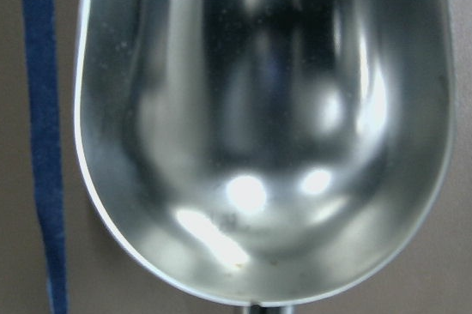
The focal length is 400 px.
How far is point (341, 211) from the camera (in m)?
0.126
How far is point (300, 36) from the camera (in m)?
0.131
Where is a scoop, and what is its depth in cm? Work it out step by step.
Position in the image: (264, 108)
Edges: (82, 172), (444, 172)
Size in the image = 444 - 82 = 362 px
Actual size ≈ 12.1 cm
Distance = focal length · actual size / size in the image = 400 · 12.1 / 362 = 13.4 cm
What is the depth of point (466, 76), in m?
0.153
